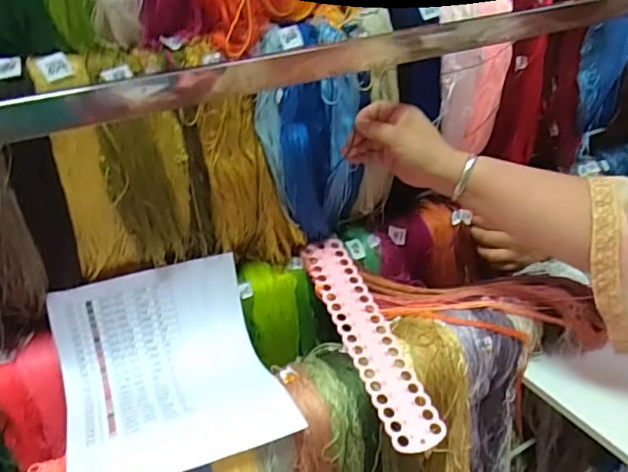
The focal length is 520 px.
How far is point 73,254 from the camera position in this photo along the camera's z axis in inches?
21.43

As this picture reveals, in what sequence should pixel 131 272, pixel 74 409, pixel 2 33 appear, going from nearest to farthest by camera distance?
pixel 2 33 < pixel 74 409 < pixel 131 272

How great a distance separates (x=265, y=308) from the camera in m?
0.678

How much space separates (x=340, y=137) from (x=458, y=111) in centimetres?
19.0

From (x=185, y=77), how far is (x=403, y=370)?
38.5 centimetres

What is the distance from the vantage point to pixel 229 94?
540 mm

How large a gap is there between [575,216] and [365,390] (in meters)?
0.285

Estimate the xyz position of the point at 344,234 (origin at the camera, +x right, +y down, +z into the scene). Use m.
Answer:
(0.045, -0.002, 0.753)

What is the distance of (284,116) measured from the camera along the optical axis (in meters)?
0.580

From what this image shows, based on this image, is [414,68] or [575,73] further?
[575,73]

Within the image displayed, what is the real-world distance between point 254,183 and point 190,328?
0.192 metres

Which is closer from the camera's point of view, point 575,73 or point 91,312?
point 91,312

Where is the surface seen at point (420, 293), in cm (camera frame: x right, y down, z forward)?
(14.6, 7.8, 70.8)

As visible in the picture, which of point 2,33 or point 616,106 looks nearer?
point 2,33

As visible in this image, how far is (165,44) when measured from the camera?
1.649ft

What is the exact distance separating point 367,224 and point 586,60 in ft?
1.441

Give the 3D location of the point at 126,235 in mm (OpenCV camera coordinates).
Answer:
(-203, 0, 562)

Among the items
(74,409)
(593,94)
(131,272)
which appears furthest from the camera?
(593,94)

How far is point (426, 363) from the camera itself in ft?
1.978

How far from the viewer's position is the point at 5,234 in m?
0.485

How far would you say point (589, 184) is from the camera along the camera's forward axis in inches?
21.38

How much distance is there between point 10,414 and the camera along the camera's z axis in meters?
0.559

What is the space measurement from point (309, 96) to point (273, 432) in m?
0.357
